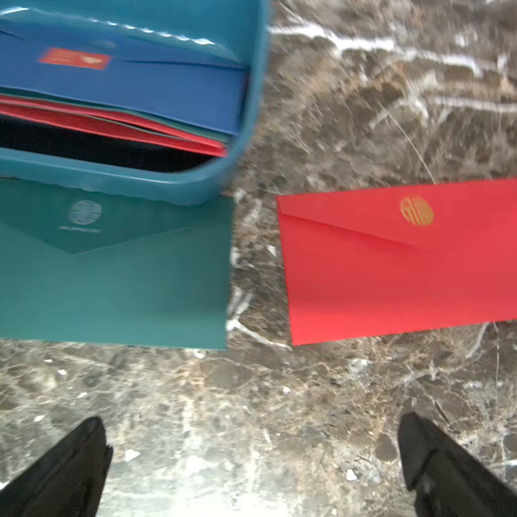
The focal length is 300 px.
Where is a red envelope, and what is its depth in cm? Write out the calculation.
Location: (416, 261)
Opposite edges: (411, 185), (428, 329)
Size in the image = sqrt((428 - 411)**2 + (329 - 185)**2) = 145 px
True size ~ 11.0 cm
Depth = focal length * true size / size in the image = 300 * 11.0 / 145 = 22.8 cm
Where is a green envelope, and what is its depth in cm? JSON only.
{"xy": [72, 285], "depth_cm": 21.7}
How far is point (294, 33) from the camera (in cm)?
27.3
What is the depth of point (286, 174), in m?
0.246
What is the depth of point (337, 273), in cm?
23.2
